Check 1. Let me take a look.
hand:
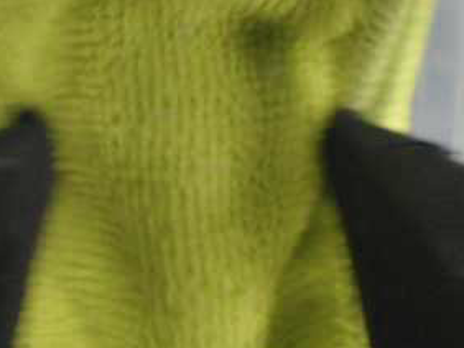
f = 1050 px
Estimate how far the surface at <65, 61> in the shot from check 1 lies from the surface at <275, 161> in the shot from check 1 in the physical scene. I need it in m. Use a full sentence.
The direct distance between the surface at <275, 161> in the shot from check 1 and the surface at <65, 61> in the shot from check 1 works out to 0.035 m.

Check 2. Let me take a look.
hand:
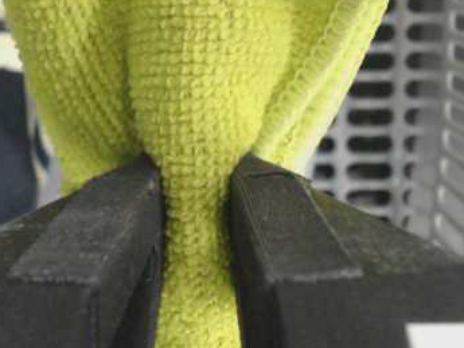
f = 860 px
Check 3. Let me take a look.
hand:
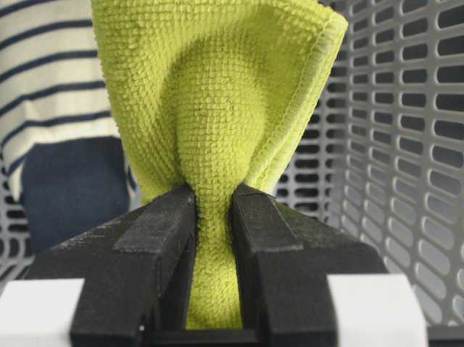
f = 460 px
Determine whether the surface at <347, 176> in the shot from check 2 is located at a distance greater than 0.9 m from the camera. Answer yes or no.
no

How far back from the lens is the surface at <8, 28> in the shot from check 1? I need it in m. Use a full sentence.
The camera is separated from the surface at <8, 28> in the shot from check 1 by 0.141 m.

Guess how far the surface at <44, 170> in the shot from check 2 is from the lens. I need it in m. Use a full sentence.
Seen from the camera, the surface at <44, 170> in the shot from check 2 lies at a depth of 0.356 m.

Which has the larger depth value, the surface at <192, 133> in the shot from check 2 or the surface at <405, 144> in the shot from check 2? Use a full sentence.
Looking at the surface at <192, 133> in the shot from check 2 and the surface at <405, 144> in the shot from check 2, the one further back is the surface at <405, 144> in the shot from check 2.

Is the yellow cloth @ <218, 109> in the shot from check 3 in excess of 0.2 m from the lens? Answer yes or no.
no

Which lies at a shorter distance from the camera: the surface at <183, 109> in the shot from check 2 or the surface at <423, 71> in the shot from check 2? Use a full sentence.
Of the surface at <183, 109> in the shot from check 2 and the surface at <423, 71> in the shot from check 2, the one in front from the camera's view is the surface at <183, 109> in the shot from check 2.

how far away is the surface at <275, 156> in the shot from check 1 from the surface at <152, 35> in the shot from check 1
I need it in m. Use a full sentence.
Between the surface at <152, 35> in the shot from check 1 and the surface at <275, 156> in the shot from check 1, the distance is 0.028 m.

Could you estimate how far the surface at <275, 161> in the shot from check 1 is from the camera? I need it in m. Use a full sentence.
From the look of it, the surface at <275, 161> in the shot from check 1 is 0.154 m from the camera.

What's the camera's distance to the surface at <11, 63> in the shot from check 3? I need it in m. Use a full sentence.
The z-distance from the camera to the surface at <11, 63> in the shot from check 3 is 0.317 m.

